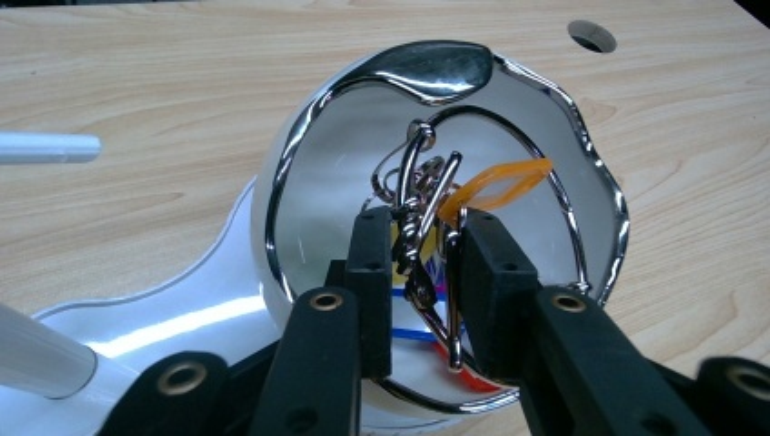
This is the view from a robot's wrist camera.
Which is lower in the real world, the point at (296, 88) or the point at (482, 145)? It's the point at (296, 88).
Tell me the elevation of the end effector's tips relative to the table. I'd estimate 3.8 in.
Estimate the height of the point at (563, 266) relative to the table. Its height is 2.3 in.
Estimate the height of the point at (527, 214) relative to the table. It's 2.1 in up.
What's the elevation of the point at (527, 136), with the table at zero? It's 3.1 in up.
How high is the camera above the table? It's 7.7 in up.
